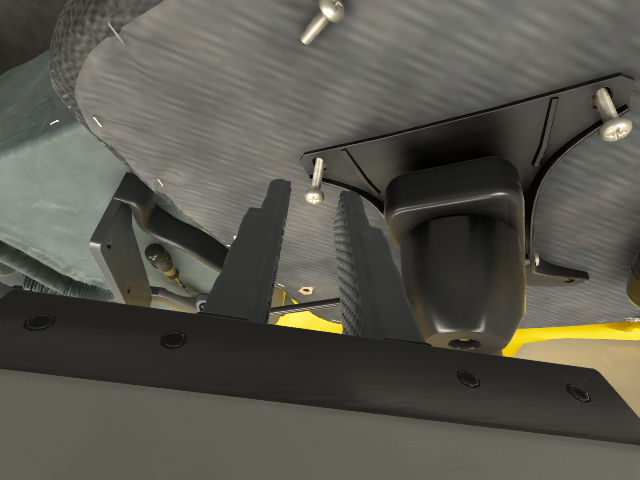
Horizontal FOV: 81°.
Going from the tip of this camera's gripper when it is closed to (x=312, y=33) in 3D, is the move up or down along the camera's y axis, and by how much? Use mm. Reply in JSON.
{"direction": "up", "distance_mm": 74}

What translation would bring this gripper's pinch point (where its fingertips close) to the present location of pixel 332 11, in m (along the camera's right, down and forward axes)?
(0.009, -0.075, -0.054)

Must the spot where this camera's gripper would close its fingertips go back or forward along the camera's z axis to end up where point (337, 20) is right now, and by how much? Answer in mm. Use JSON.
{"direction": "back", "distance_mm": 50}

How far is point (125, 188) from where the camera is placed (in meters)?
0.363

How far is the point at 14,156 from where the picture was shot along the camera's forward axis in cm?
37.8

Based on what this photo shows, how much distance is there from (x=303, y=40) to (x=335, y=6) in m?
0.022

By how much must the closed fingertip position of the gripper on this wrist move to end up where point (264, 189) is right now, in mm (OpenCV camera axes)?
(-38, -19, 71)

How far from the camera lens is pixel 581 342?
482 millimetres

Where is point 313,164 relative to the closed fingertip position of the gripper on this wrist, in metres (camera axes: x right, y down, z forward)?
(0.000, -0.030, 0.037)

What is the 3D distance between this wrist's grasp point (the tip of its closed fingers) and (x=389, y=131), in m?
0.064

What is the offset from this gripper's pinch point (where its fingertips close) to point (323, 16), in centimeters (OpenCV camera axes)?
(0.5, -7.6, -4.8)

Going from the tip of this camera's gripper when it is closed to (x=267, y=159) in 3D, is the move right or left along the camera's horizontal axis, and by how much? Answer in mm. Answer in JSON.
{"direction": "left", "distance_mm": 31}

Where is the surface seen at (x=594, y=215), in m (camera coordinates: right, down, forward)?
(0.190, -0.017, 0.258)

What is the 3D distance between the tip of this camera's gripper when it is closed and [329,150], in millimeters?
45

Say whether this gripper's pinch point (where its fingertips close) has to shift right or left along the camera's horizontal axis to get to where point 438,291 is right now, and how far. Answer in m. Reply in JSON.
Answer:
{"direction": "right", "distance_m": 0.063}

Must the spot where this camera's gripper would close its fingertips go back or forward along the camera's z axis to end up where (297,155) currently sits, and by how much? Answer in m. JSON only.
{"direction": "forward", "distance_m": 0.036}

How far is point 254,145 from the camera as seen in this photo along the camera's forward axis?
241 millimetres

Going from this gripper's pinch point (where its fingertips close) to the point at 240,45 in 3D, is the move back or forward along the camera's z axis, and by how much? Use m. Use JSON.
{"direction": "back", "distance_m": 0.024}
